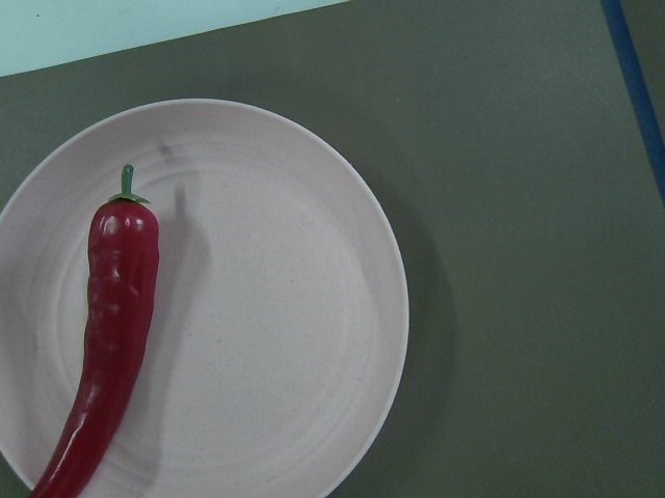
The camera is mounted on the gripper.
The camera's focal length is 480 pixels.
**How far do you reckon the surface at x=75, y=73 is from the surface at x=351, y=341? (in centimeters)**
23 cm

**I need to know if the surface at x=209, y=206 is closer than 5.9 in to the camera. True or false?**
false

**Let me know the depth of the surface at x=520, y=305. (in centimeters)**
26 cm

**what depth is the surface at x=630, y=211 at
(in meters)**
0.26 m

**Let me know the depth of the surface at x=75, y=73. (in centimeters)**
30 cm

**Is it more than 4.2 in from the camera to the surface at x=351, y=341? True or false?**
true

